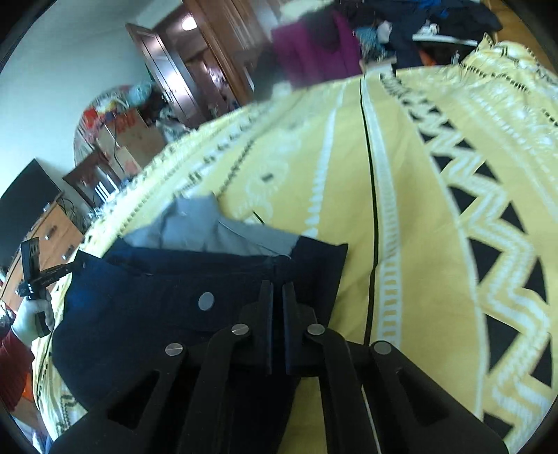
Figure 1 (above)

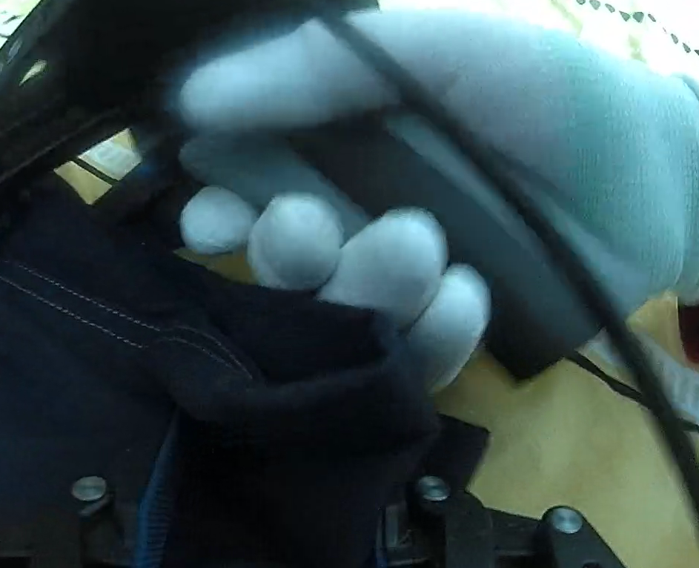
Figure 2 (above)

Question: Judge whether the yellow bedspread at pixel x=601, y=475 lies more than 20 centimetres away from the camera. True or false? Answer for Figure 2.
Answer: False

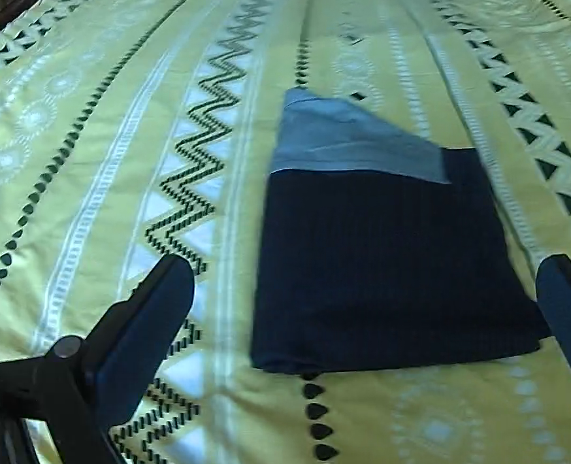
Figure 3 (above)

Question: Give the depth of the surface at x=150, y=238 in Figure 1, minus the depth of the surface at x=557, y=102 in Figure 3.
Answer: -26.2 centimetres

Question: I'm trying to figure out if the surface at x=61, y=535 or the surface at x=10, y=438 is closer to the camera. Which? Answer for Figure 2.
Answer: The surface at x=61, y=535

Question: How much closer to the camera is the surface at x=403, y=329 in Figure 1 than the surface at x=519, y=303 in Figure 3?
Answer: 22.7 centimetres

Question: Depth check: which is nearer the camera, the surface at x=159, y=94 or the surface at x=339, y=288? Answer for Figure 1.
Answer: The surface at x=339, y=288

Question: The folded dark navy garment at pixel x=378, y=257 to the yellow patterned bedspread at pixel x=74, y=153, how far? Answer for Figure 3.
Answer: 41.8 centimetres

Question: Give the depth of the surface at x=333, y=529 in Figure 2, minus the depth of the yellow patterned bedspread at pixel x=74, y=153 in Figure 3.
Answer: -40.3 centimetres

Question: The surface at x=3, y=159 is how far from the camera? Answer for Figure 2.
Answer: 11.2 centimetres

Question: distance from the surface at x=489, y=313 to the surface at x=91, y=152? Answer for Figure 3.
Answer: 51.2 centimetres

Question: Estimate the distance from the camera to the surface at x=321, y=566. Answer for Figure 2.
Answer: 8.9 centimetres

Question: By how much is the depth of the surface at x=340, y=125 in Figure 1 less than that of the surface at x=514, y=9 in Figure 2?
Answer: 6.8 centimetres

